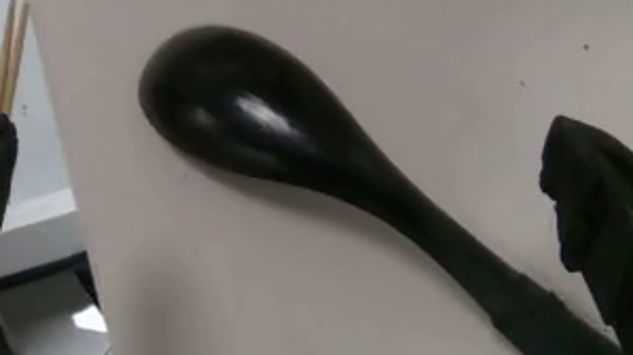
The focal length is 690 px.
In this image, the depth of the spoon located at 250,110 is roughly 16.7 cm.
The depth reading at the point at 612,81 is 20.5 cm.
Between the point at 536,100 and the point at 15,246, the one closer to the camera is the point at 536,100.
